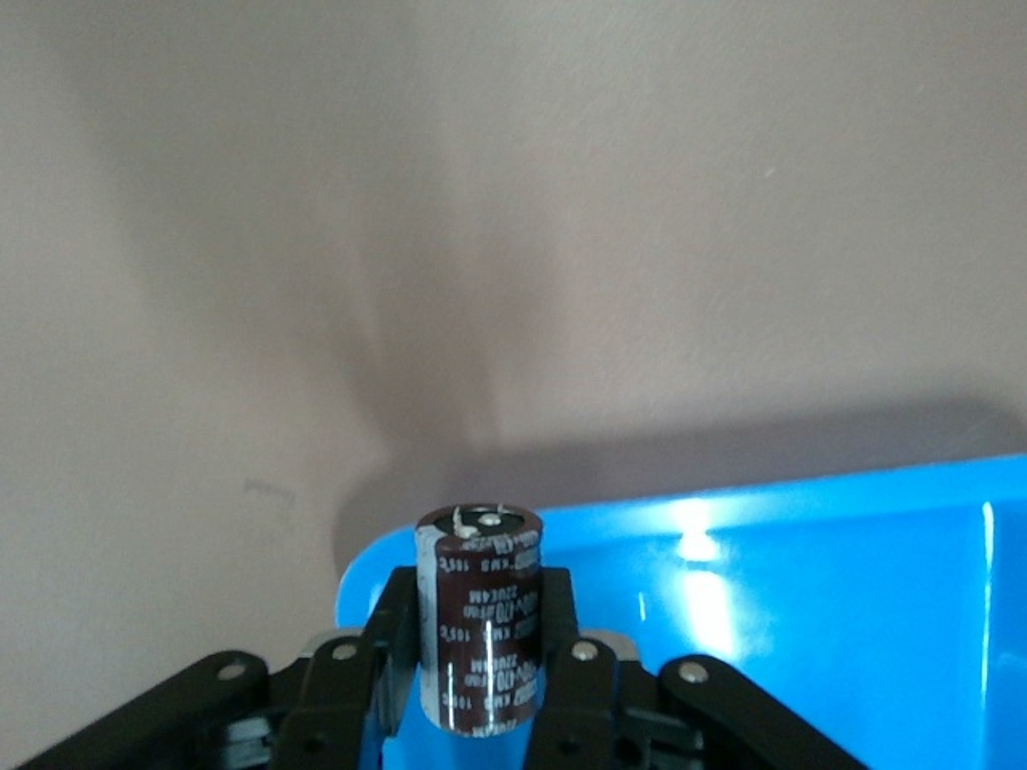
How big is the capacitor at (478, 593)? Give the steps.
Actual size ≈ 5.2 cm
Endpoints: (478, 504), (478, 735)
Size in the image = 735 − 504 = 231 px
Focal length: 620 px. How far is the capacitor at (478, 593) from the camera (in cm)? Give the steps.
Distance from the camera = focal length × actual size / size in the image = 620 × 5.2 / 231 = 14.0 cm
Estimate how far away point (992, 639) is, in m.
0.237
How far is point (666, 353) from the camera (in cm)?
21.7
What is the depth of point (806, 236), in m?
0.207
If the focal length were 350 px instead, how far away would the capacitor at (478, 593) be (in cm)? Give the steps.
Distance from the camera = focal length × actual size / size in the image = 350 × 5.2 / 231 = 7.9 cm
